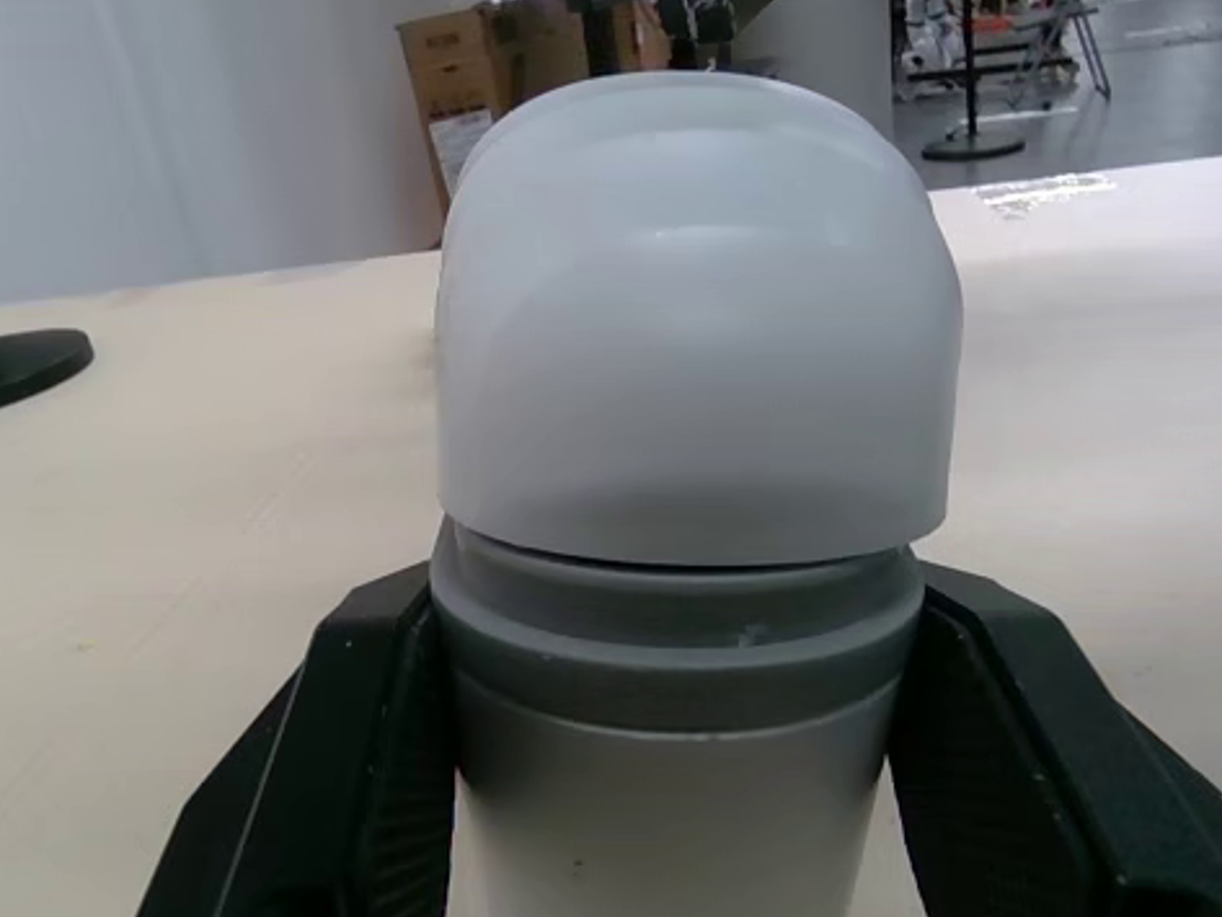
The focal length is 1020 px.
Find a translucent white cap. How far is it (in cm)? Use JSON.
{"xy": [696, 308], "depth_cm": 6.8}
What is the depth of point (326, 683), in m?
0.073
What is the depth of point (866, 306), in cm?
7.0
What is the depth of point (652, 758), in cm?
7.5
